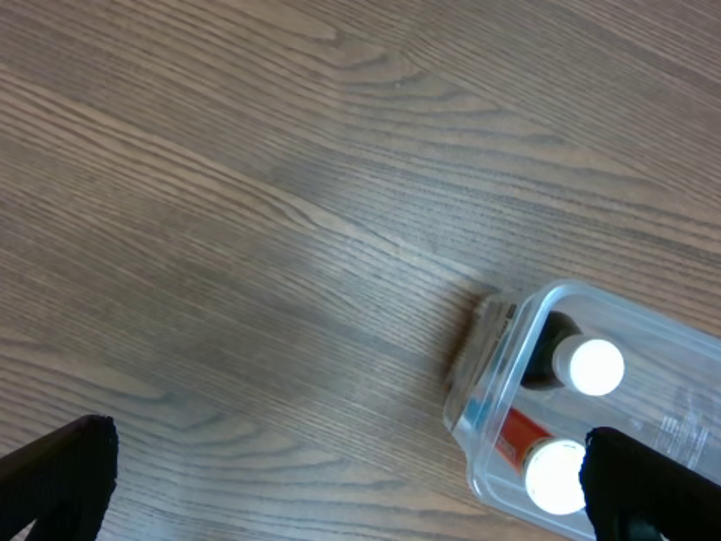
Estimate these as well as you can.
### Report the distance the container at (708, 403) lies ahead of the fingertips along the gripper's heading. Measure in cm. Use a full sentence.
The approach-axis offset between the TCP and the container at (708, 403) is 22.7 cm.

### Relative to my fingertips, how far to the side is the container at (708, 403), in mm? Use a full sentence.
Lining my fingers up with the container at (708, 403) takes a sideways move of 285 mm to the right.

